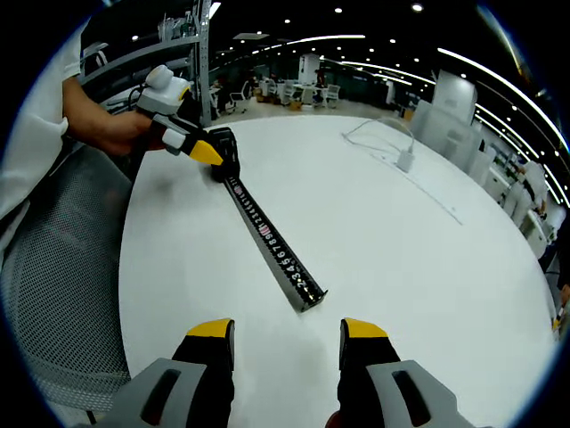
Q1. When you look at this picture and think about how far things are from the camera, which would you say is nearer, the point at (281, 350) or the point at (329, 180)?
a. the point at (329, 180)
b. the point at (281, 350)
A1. b. the point at (281, 350)

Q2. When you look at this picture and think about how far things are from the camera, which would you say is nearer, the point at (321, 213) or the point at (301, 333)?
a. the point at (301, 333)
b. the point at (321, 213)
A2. a. the point at (301, 333)

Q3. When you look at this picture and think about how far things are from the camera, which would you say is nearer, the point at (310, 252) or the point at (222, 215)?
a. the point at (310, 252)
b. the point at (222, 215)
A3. a. the point at (310, 252)

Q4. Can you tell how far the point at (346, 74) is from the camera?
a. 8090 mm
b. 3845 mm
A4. b. 3845 mm

